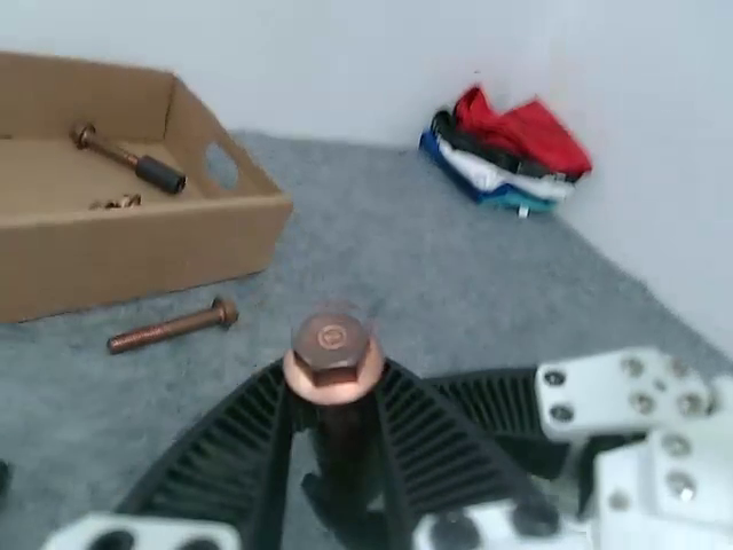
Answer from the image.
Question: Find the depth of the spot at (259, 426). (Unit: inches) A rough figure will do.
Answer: Maybe 4 inches.

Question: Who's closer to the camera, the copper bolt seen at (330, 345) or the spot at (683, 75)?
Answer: The copper bolt seen at (330, 345) is closest.

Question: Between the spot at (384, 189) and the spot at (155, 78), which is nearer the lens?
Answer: the spot at (155, 78)

